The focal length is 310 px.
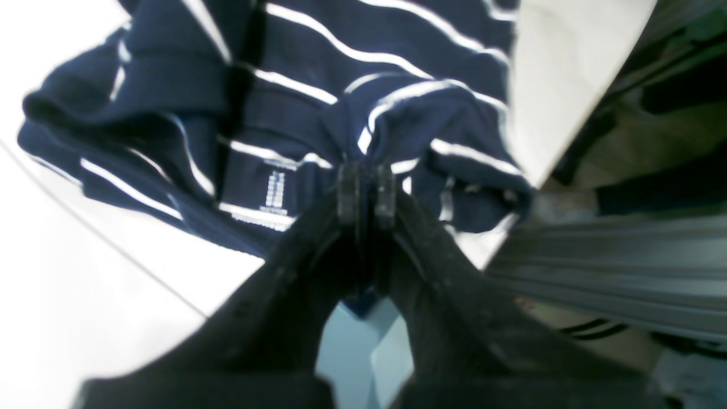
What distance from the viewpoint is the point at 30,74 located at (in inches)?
6.08

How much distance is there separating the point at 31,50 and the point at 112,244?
110 millimetres

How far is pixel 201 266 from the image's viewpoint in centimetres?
16.4

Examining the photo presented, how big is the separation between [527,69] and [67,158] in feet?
0.924

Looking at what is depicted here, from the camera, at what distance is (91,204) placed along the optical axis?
0.156 metres

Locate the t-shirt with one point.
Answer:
(319,108)

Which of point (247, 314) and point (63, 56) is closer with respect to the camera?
point (247, 314)

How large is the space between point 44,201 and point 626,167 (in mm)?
1306

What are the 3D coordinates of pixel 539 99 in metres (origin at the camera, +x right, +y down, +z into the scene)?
(0.124, -0.079, 0.224)

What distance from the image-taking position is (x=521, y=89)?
222mm

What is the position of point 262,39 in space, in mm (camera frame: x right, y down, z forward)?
(-62, -96, 176)

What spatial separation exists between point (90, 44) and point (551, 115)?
290 mm

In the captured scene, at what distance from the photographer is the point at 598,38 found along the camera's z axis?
0.779 ft

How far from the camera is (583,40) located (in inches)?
9.24

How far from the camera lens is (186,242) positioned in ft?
0.536

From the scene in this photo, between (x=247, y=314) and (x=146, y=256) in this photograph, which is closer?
(x=247, y=314)

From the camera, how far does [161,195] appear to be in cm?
15.0
